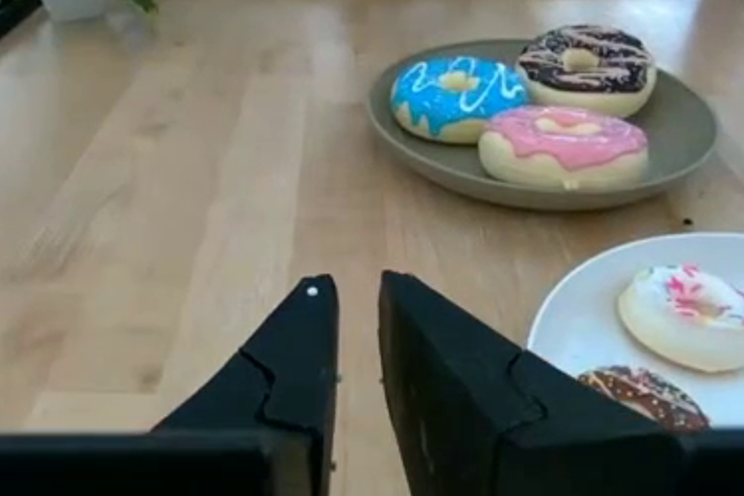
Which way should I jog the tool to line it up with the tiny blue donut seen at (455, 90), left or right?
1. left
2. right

2. right

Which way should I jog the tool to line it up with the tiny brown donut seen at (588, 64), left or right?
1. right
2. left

1. right

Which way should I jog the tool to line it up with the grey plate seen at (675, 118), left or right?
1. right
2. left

1. right

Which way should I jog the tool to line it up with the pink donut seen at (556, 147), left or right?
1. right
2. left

1. right

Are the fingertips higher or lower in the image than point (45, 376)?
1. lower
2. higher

2. higher

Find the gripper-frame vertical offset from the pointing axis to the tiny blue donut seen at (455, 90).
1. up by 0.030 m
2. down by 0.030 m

2. down by 0.030 m

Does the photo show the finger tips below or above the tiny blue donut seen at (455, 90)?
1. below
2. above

1. below

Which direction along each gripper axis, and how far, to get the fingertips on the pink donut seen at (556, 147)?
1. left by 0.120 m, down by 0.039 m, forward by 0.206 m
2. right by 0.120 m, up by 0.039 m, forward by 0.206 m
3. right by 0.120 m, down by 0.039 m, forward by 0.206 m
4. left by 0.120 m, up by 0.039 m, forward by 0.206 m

3. right by 0.120 m, down by 0.039 m, forward by 0.206 m

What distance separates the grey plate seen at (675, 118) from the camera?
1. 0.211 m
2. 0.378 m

2. 0.378 m

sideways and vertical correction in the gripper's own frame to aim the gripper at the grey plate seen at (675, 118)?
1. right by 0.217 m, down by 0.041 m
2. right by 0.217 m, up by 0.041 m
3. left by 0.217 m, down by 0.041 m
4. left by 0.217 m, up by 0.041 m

1. right by 0.217 m, down by 0.041 m

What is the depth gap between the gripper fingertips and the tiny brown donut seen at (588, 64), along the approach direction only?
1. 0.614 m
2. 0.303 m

2. 0.303 m

